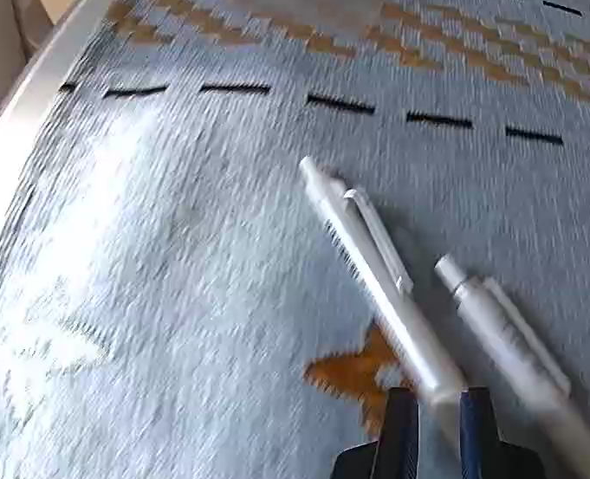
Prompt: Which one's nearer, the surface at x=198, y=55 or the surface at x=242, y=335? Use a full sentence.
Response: Of the surface at x=198, y=55 and the surface at x=242, y=335, the shallower in depth is the surface at x=242, y=335.

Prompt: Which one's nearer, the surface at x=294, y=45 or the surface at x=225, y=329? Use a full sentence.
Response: Of the surface at x=294, y=45 and the surface at x=225, y=329, the shallower in depth is the surface at x=225, y=329.

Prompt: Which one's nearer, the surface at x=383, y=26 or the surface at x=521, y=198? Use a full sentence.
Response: Of the surface at x=383, y=26 and the surface at x=521, y=198, the shallower in depth is the surface at x=521, y=198.

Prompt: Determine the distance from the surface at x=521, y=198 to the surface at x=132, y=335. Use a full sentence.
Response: The 3D distance between the surface at x=521, y=198 and the surface at x=132, y=335 comes to 0.136 meters.

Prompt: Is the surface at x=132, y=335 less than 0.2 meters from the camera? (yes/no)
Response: yes

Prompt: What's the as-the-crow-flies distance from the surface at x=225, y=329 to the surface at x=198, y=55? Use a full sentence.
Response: The Euclidean distance from the surface at x=225, y=329 to the surface at x=198, y=55 measures 0.121 meters.

